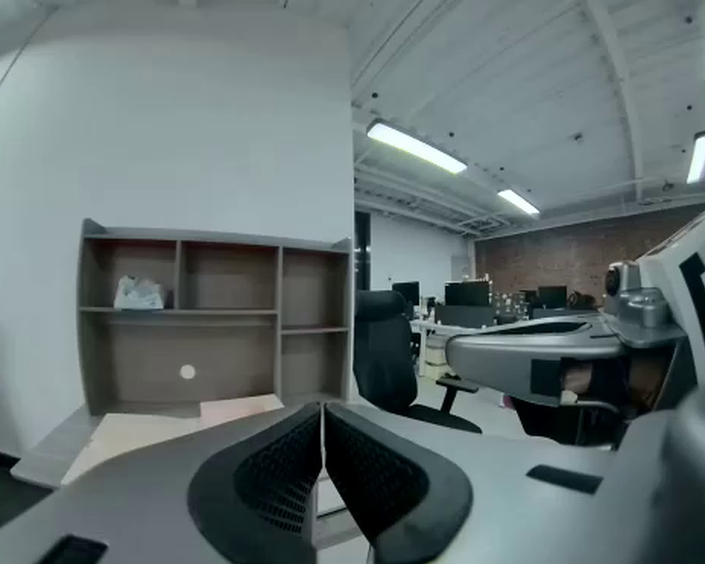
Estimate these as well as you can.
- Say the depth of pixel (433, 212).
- 419.3 centimeters.
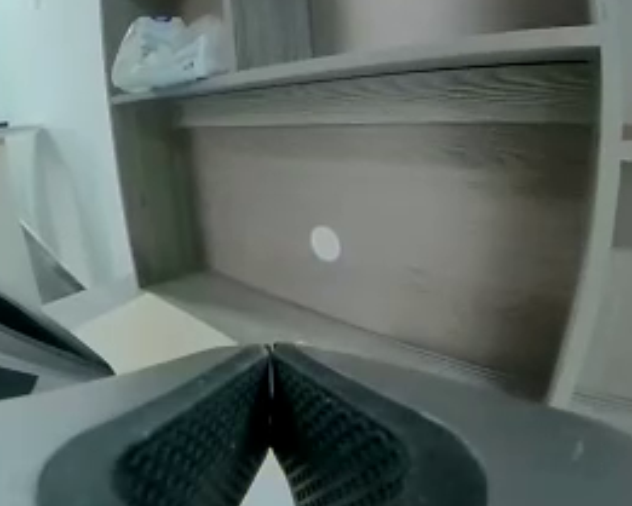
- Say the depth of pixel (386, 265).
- 45.7 centimeters.
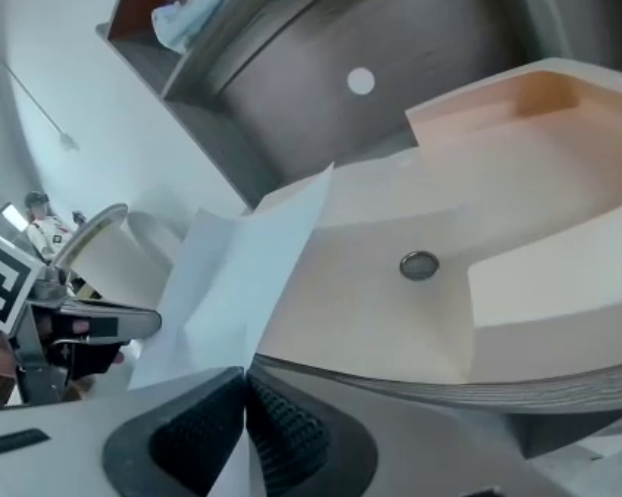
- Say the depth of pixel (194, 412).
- 6.0 centimeters.
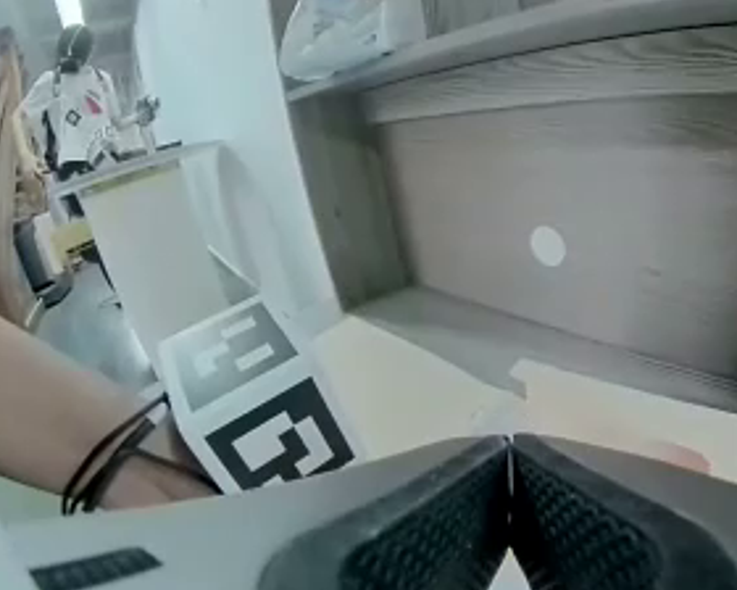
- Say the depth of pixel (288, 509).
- 8.2 centimeters.
